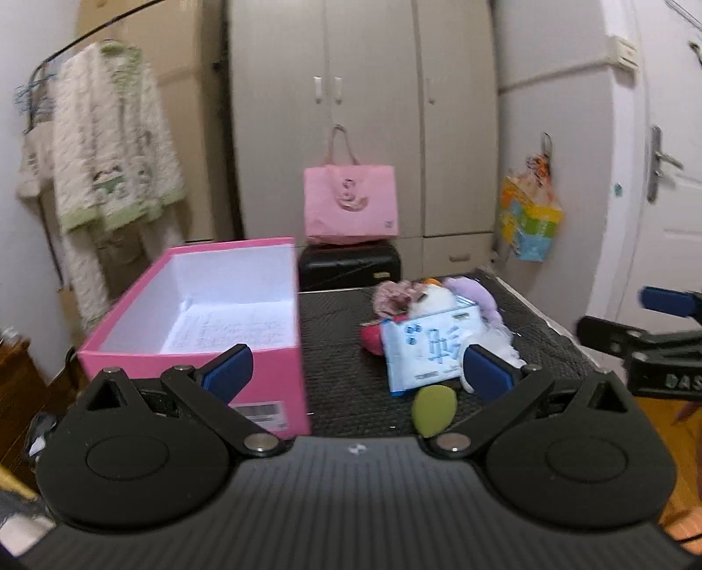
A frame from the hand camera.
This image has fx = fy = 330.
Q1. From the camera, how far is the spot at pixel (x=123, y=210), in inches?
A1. ~32.4in.

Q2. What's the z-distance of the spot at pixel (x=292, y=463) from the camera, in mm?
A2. ~53mm.

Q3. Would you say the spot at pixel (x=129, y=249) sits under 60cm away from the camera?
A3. No.

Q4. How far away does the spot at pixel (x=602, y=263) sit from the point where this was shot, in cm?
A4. ~71.4cm.

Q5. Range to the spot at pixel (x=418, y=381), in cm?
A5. ~32.5cm.

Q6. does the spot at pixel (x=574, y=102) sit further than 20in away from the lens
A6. Yes.

